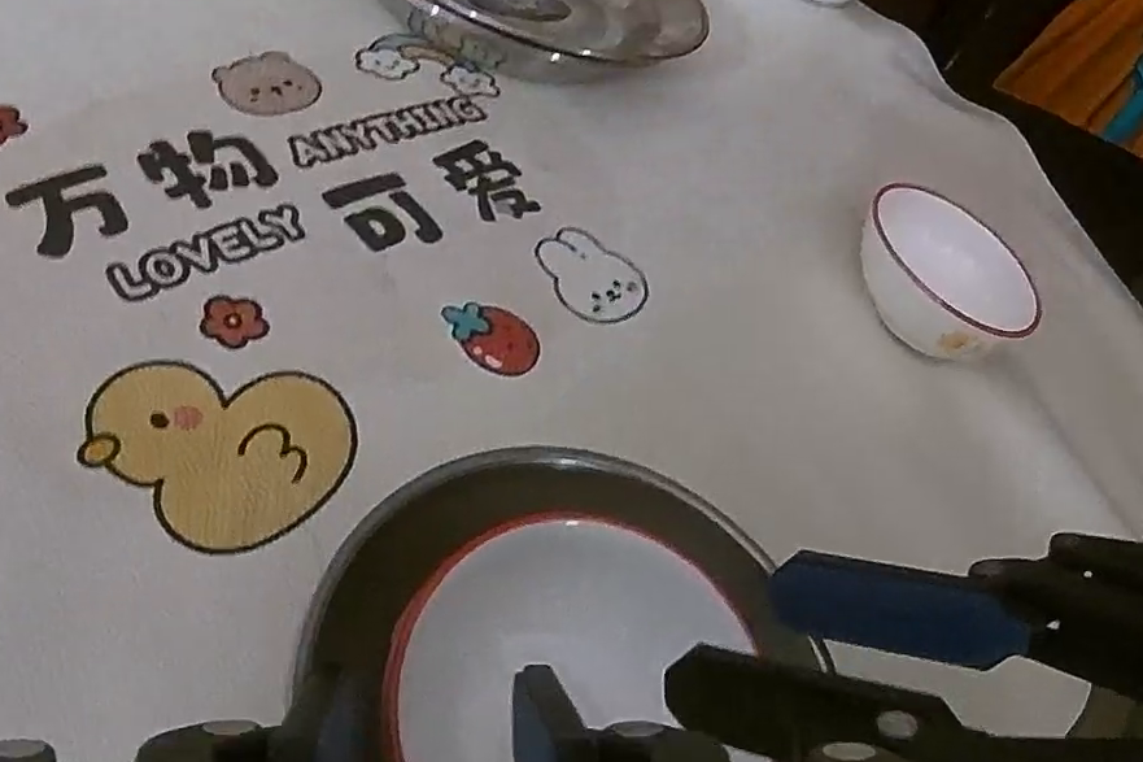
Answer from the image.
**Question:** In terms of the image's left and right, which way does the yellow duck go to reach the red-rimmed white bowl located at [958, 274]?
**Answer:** Right.

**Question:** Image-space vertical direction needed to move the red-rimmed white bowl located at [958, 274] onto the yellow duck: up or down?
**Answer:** Down.

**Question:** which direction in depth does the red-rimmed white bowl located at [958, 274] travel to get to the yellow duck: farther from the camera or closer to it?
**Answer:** Closer.

